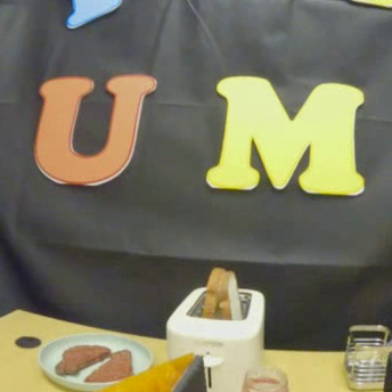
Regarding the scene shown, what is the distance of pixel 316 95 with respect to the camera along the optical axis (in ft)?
2.616

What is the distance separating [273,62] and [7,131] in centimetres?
73.5

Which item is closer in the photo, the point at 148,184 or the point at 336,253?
the point at 336,253

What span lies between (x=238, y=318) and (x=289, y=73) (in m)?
0.642

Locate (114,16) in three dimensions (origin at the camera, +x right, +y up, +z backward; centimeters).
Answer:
(-26.4, 57.2, -93.2)

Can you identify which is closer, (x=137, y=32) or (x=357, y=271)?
(x=357, y=271)

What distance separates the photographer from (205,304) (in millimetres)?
490

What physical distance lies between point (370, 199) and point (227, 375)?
53.5cm

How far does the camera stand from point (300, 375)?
0.526 metres

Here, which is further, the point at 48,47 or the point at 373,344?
the point at 48,47

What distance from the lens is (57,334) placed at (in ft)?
2.260

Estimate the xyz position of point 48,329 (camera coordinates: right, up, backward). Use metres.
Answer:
(-0.332, -0.310, -0.708)

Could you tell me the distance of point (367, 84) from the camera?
784 millimetres

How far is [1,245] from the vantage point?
0.909m

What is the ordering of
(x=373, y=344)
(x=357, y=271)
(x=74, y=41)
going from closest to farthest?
(x=373, y=344), (x=357, y=271), (x=74, y=41)

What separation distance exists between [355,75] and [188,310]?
70.8 cm

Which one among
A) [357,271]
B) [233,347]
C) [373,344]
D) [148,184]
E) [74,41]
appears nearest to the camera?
[233,347]

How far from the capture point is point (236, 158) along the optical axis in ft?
2.641

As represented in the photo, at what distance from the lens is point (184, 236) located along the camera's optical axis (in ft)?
2.618

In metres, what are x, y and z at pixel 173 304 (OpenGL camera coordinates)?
(-0.057, -0.267, -0.784)

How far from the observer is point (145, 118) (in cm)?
86.1

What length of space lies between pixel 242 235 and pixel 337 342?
342 mm

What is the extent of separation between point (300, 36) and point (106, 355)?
904 millimetres
